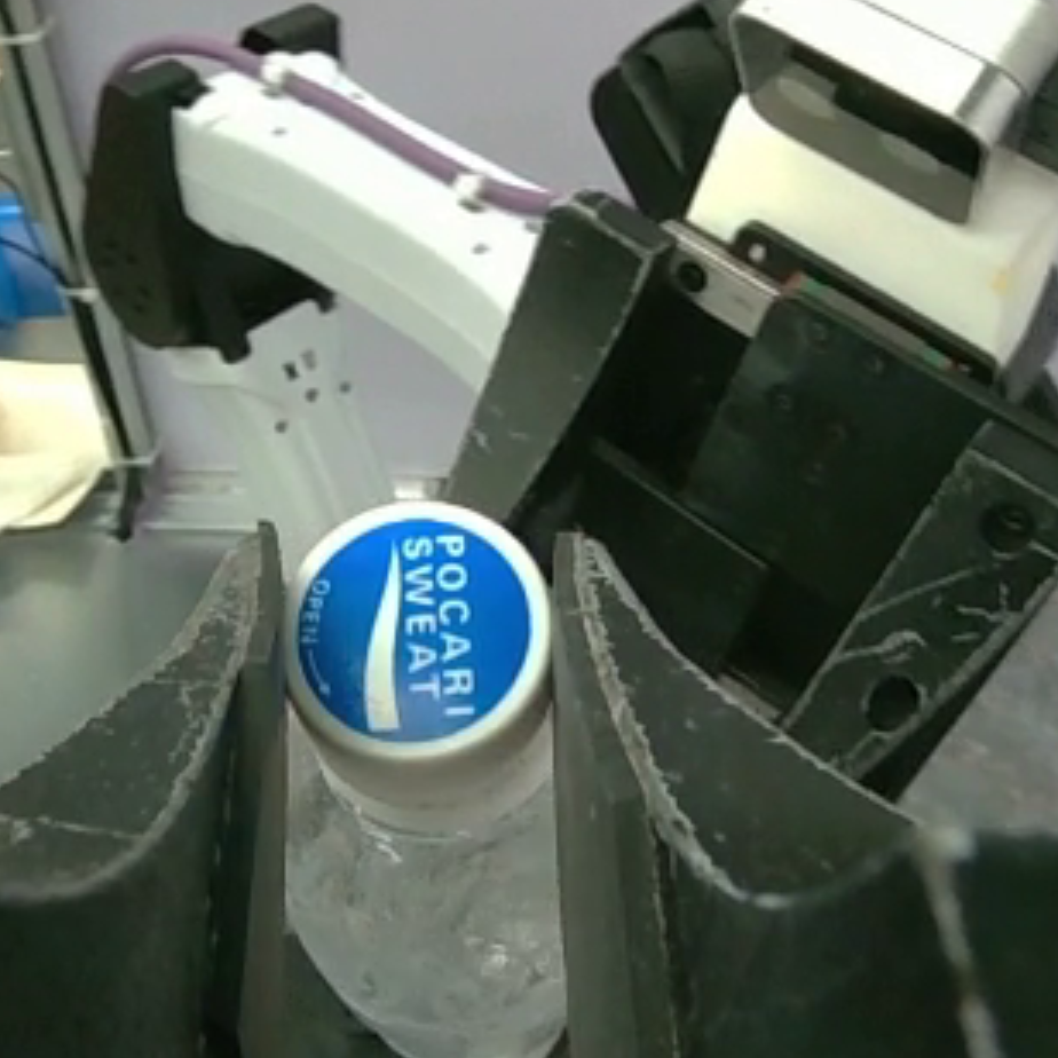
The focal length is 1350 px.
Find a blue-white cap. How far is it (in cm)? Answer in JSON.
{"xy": [424, 599], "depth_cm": 14.0}
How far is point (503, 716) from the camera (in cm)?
13.5
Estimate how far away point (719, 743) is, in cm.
9.0
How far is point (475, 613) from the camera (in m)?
0.139
